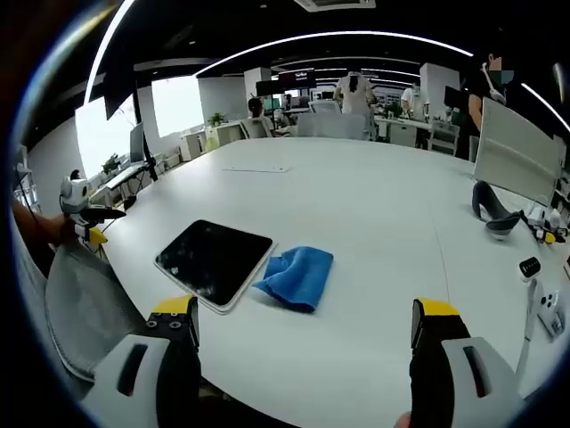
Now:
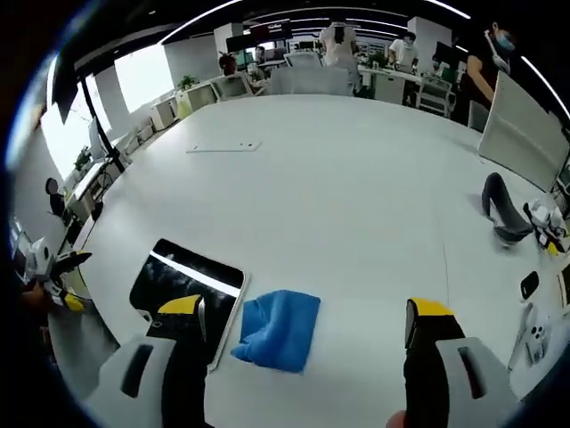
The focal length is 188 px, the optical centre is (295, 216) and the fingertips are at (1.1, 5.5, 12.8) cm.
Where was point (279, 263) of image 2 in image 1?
[301, 237]
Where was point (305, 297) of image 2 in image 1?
[322, 253]
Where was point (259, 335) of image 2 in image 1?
[281, 274]
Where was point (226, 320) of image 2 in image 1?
[251, 270]
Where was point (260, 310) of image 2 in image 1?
[283, 261]
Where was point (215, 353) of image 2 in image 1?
[235, 294]
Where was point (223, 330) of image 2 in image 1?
[247, 277]
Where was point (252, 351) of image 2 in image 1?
[273, 283]
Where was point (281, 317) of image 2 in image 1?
[300, 264]
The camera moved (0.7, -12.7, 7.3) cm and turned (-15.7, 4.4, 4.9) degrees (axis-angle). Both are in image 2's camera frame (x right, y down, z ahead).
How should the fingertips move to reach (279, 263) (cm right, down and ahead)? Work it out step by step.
In image 1: (301, 237)
Lens distortion: small
With the camera's turn undone = (301, 237) rotated by (15.7, -4.4, -4.9) degrees = (286, 185)
Disparity in y = 185 − 263 = -78 px
Pixels from centre = 185 − 216 = -31 px
Depth = (focal length × move down − pixels from centre × move ahead) / disparity = (188 × (-12.7) − (-31) × 7.3) / (-78) = (-2387.6 − (-226.3)) / (-78) = -2161.3 / (-78) = 27.7 cm
Right of the camera ≈ -2.5 cm
Down from the camera ≈ 7.1 cm
From the fingertips = (right, down, depth) − fingertips = (-2.5, 7.1, 27.7) − (1.1, 5.5, 12.8) = (-3.6, 1.6, 14.9) cm
Between the fingers? no
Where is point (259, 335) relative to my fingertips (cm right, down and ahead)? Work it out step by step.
In image 1: (281, 274)
Lens distortion: too large to triangulate
Depth by eye ≈ 18.2 cm
Right of the camera ≈ -4.2 cm
Down from the camera ≈ 13.7 cm
From the fingertips = (right, down, depth) − fingertips = (-4.2, 13.7, 18.2) − (1.1, 5.5, 12.8) = (-5.3, 8.2, 5.4) cm
Between the fingers? no
